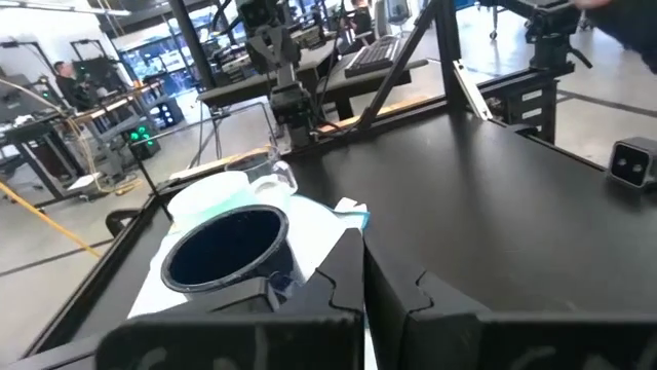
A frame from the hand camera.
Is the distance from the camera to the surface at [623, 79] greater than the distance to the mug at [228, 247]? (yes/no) yes
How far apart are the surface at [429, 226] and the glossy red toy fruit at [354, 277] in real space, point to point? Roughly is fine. I can't answer that: there isn't a glossy red toy fruit in the photo.
